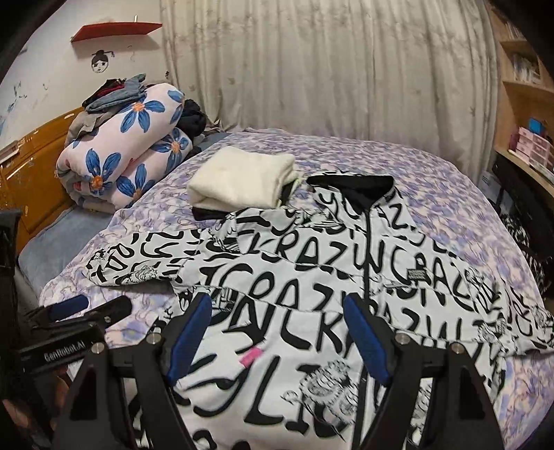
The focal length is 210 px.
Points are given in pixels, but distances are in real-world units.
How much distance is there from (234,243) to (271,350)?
256mm

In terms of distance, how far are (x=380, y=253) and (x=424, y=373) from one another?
410mm

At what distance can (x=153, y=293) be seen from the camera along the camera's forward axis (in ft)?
1.18

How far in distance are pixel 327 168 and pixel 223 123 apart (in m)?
1.01

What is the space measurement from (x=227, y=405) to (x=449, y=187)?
3.323 feet

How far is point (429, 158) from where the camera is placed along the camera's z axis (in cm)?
93.5

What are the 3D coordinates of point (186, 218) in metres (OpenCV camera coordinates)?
(-0.270, -0.023, 0.594)

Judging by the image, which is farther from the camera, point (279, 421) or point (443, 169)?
point (443, 169)

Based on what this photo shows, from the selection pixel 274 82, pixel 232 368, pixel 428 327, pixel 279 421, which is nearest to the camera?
pixel 279 421

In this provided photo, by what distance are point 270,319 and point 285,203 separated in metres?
0.35

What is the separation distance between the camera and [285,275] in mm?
384

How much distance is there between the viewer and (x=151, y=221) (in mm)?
574

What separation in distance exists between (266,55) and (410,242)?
138.2cm

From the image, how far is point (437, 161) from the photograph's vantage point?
90.9 centimetres

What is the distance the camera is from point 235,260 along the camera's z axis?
1.326 ft

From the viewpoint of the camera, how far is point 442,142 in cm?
102.9

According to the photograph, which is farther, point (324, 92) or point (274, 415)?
point (324, 92)

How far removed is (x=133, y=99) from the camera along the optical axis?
63.0cm

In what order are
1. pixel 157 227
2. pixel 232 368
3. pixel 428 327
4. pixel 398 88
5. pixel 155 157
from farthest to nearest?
pixel 398 88 → pixel 155 157 → pixel 157 227 → pixel 428 327 → pixel 232 368

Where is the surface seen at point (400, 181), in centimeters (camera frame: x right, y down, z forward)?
(46.6, -17.0, 70.3)

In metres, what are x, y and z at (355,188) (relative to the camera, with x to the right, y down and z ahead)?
(0.229, -0.108, 0.587)

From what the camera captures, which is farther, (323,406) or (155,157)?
(155,157)

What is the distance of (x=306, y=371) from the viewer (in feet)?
0.77
